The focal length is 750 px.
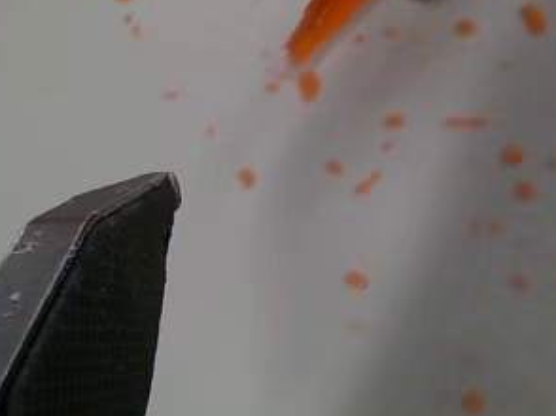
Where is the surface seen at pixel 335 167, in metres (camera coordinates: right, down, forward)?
(0.014, -0.009, 0.174)

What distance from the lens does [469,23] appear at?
0.168 m

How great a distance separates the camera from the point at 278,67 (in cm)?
18.6

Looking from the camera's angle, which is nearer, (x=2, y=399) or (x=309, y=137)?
(x=2, y=399)

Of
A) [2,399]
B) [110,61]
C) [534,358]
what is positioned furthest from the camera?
[110,61]

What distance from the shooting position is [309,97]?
0.592ft

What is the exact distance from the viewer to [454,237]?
0.159m

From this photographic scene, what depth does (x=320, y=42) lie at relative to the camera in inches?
7.16

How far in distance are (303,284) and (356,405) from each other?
29mm

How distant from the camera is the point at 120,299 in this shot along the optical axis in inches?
3.26

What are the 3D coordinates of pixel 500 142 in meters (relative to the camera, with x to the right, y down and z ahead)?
(0.048, -0.014, 0.159)

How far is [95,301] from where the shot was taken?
7.6cm

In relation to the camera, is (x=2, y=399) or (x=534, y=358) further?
(x=534, y=358)

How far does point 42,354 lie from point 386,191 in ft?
0.363

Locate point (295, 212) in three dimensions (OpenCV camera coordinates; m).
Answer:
(0.004, 0.001, 0.175)

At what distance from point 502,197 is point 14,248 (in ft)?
0.354

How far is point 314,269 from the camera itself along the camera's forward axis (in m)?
0.169

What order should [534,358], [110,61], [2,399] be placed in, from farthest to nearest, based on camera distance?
[110,61] > [534,358] > [2,399]

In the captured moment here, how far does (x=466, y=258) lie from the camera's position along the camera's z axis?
157mm

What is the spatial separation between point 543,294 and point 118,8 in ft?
0.451

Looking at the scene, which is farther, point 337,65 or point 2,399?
point 337,65

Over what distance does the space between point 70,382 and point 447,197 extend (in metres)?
0.107
